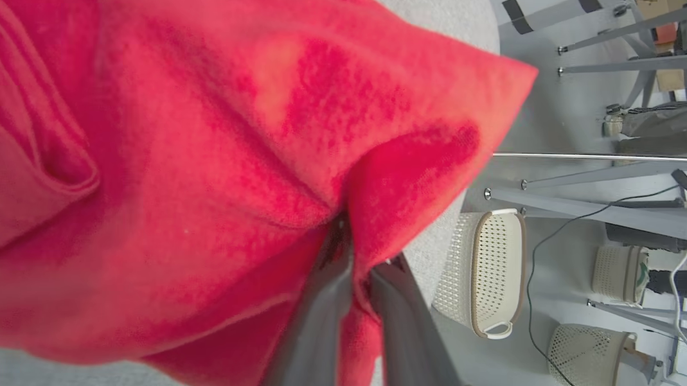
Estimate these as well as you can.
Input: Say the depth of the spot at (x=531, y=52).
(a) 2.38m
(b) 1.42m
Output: (b)
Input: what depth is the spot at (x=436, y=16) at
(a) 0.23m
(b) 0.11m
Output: (a)
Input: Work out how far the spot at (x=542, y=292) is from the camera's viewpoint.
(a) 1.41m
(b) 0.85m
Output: (a)
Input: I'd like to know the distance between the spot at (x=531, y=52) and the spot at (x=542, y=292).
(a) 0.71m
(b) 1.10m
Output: (b)
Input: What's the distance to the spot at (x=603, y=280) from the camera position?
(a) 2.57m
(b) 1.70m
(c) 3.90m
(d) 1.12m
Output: (b)
